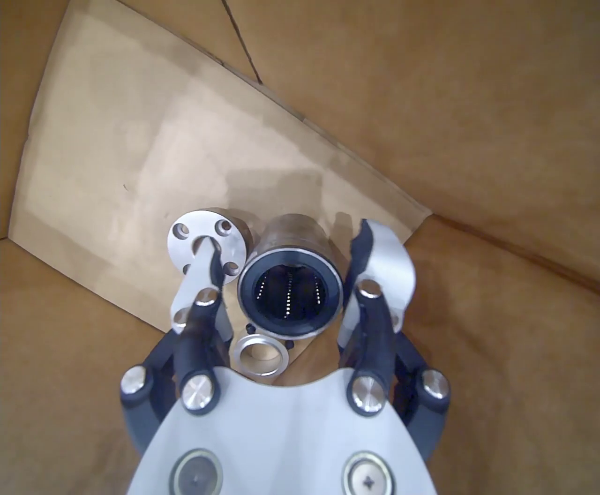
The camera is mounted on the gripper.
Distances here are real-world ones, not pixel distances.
Question: dist the point at 272,295 to the point at 426,378? Reply in plain English.
Answer: About 2.8 in, straight-line.

Question: Find the depth of the dark cylindrical bearing @ 291,291. Reply in plain English.
Answer: The camera is 4.5 in from the dark cylindrical bearing @ 291,291.

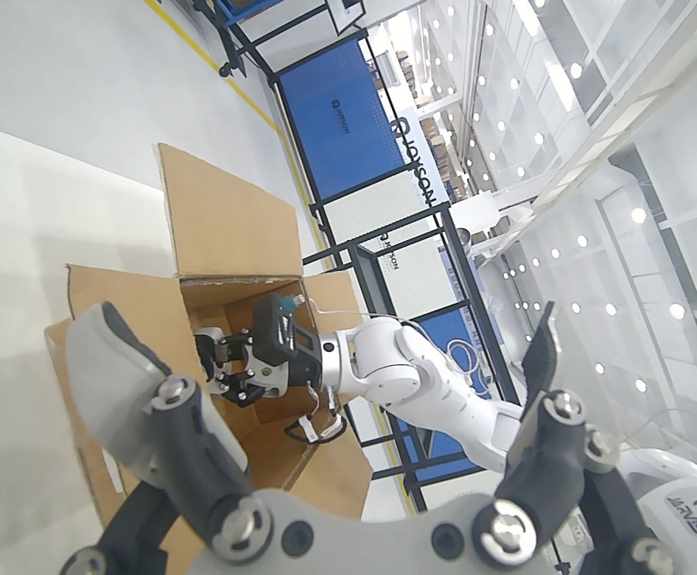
Question: dist the box @ 231,227 to the point at 148,506? Reply in plain English.
Answer: About 13.7 in, straight-line.

Question: Find the depth of the box @ 231,227. Reply in plain English.
Answer: The camera is 15.8 in from the box @ 231,227.

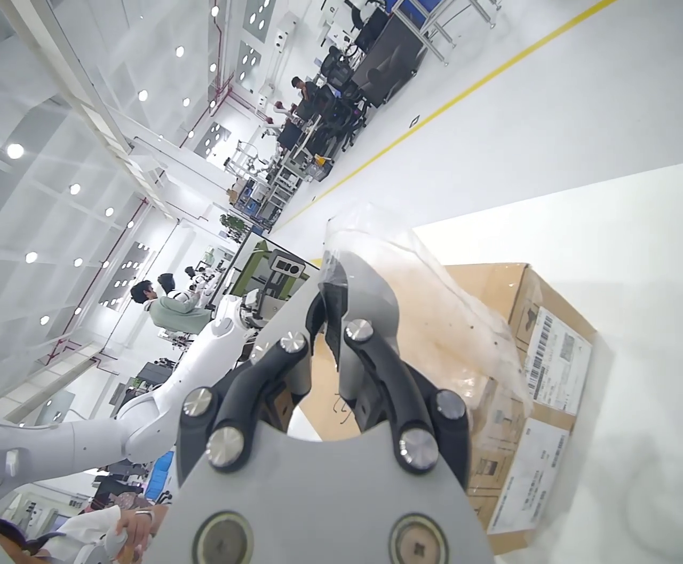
Question: dist the point at 182,256 to the point at 573,411? Reply in plain English.
Answer: About 277.3 in, straight-line.

Question: Find the depth of the box @ 533,362. Reply in plain English.
Answer: The camera is 7.8 in from the box @ 533,362.

